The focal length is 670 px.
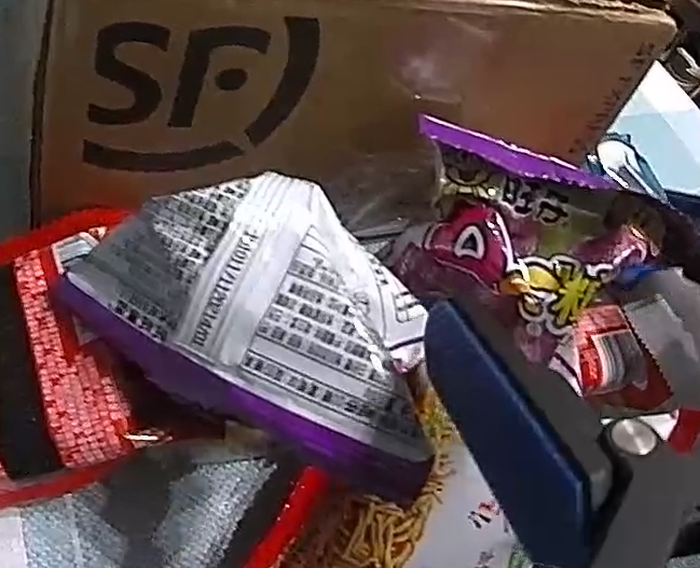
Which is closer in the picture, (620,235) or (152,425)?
(152,425)

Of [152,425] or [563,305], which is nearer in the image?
[152,425]

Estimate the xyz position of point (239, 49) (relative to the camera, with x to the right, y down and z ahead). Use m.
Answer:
(-0.028, -0.061, 0.165)

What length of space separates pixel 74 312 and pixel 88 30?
0.08m

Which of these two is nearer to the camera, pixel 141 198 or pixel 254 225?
pixel 254 225

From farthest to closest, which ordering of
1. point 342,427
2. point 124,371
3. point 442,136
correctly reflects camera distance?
point 442,136 → point 124,371 → point 342,427

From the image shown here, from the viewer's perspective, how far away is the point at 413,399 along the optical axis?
14.8cm

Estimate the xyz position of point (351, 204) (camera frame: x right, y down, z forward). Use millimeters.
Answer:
(0, -28, 236)

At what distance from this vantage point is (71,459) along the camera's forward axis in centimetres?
15.5

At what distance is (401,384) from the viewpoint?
148 millimetres

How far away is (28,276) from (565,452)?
6.00 inches

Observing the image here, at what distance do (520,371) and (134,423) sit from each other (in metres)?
0.10

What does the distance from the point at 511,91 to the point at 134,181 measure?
0.445ft

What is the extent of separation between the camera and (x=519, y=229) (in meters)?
0.21

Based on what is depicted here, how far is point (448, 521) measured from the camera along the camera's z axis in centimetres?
16.1

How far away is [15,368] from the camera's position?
0.535ft

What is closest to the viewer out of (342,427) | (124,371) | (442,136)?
(342,427)

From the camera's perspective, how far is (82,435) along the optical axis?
0.16 metres

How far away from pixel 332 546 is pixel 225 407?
5.8 cm

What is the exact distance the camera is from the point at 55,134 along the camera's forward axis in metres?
0.17

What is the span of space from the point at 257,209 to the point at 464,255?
0.249ft

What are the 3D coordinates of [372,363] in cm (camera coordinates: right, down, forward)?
(0.6, 1.8, 14.7)

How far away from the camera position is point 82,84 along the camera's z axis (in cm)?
15.6
